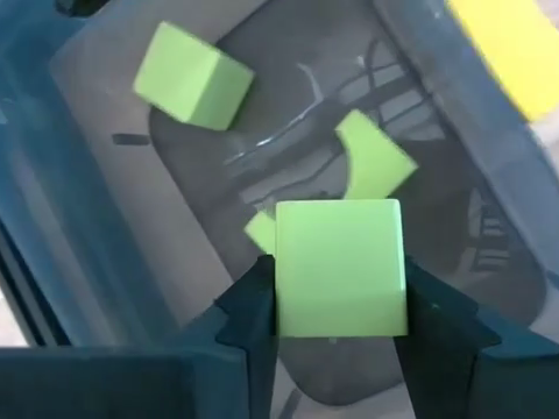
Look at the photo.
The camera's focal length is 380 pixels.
How far off is the point at 348,37 from whoever took this picture, in mm? No need to be exact.
160 mm
How far off is the point at 20,26 from whoever took this picture, in mm? No need to be exact.
185 mm
How far off is the point at 394,134 from whoever took this picture, in mm? No need to be exact.
158 mm
How far off is the point at 296,229 from whoever took this picture, in mm? No need to be exact.
88 mm
How far off is the point at 459,302 from whoever took this picture, in mm? No need to be exact.
75 mm
How far off is the point at 418,61 from whoever took this picture, in mm? No need to be exact.
153 mm
